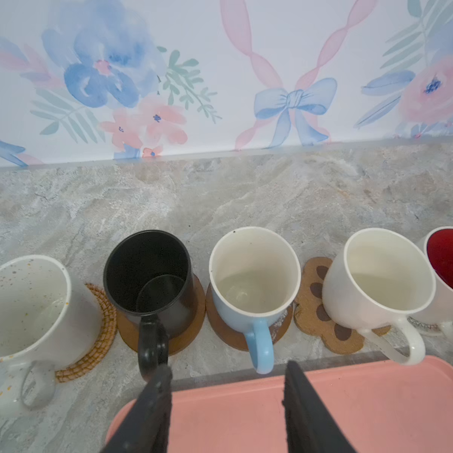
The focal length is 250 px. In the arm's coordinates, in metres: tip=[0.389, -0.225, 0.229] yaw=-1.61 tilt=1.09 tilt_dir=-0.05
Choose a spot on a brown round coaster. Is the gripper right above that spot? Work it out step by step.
Brown round coaster: at (180, 342)
Spot straight below the gripper: (220, 406)
Gap right in the picture ≈ -0.047 m
Gap up in the picture ≈ 0.058 m
Picture right, in the arm's axes = (cos(yaw), sin(yaw)) = (cos(-1.61), sin(-1.61)) = (-0.039, -0.999)
Picture up, in the arm's axes = (-sin(yaw), cos(yaw)) = (0.999, -0.039)
Move = gap right × picture right + gap up × picture up = -0.047 × (-0.039, -0.999) + 0.058 × (0.999, -0.039) = (0.060, 0.045) m
New position = tip + move = (0.389, -0.225) + (0.060, 0.045) = (0.449, -0.180) m
Distance to move = √(0.060² + 0.045²) = 0.075 m
Lined up (within 0.02 m)? 0.075 ≥ 0.02, so no
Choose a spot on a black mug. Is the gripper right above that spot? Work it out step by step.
Black mug: at (147, 271)
Spot straight below the gripper: (220, 406)
Gap right in the picture ≈ -0.088 m
Gap up in the picture ≈ 0.123 m
Picture right, in the arm's axes = (cos(yaw), sin(yaw)) = (cos(-1.61), sin(-1.61)) = (-0.039, -0.999)
Picture up, in the arm's axes = (-sin(yaw), cos(yaw)) = (0.999, -0.039)
Move = gap right × picture right + gap up × picture up = -0.088 × (-0.039, -0.999) + 0.123 × (0.999, -0.039) = (0.126, 0.083) m
New position = tip + move = (0.389, -0.225) + (0.126, 0.083) = (0.515, -0.142) m
Distance to move = √(0.126² + 0.083²) = 0.151 m
Lined up (within 0.02 m)? 0.151 ≥ 0.02, so no
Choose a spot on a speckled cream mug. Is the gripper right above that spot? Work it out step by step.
Speckled cream mug: at (31, 313)
Spot straight below the gripper: (220, 406)
Gap right in the picture ≈ -0.218 m
Gap up in the picture ≈ 0.083 m
Picture right, in the arm's axes = (cos(yaw), sin(yaw)) = (cos(-1.61), sin(-1.61)) = (-0.039, -0.999)
Picture up, in the arm's axes = (-sin(yaw), cos(yaw)) = (0.999, -0.039)
Move = gap right × picture right + gap up × picture up = -0.218 × (-0.039, -0.999) + 0.083 × (0.999, -0.039) = (0.091, 0.215) m
New position = tip + move = (0.389, -0.225) + (0.091, 0.215) = (0.480, -0.010) m
Distance to move = √(0.091² + 0.215²) = 0.233 m
Lined up (within 0.02 m)? 0.233 ≥ 0.02, so no
